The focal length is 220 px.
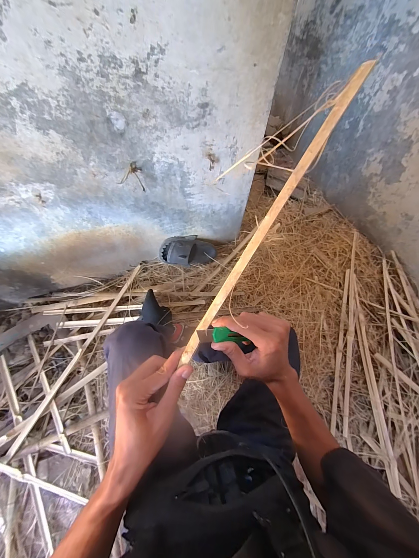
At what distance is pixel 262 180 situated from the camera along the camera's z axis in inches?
57.87

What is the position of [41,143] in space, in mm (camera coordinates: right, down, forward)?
(-412, -332, 537)

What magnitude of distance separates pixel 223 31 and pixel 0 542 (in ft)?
4.846

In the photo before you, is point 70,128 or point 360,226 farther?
point 360,226

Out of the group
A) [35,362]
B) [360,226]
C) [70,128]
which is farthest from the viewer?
[360,226]

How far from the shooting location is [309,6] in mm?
1168

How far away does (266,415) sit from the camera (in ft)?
1.878

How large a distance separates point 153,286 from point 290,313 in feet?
2.090

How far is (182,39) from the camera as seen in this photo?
460 mm

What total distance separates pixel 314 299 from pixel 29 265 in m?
1.199

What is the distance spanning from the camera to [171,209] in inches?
33.57

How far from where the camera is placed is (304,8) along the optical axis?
1.196 m

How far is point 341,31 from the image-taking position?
3.496 ft

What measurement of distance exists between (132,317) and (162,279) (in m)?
0.241

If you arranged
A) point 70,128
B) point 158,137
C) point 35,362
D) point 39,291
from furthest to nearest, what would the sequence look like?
point 39,291 > point 35,362 > point 158,137 > point 70,128

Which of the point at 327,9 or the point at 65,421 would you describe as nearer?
the point at 65,421

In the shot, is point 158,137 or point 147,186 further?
point 147,186

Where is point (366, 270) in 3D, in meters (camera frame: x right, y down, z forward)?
(0.759, -0.040, 1.064)

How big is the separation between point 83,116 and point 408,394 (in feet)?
4.529

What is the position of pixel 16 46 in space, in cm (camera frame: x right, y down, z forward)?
(-35.0, -42.3, 39.8)

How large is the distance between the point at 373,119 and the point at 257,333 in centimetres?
130.0

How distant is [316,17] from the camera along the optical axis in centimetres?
115.9

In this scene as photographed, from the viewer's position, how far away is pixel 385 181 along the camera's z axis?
104.5cm
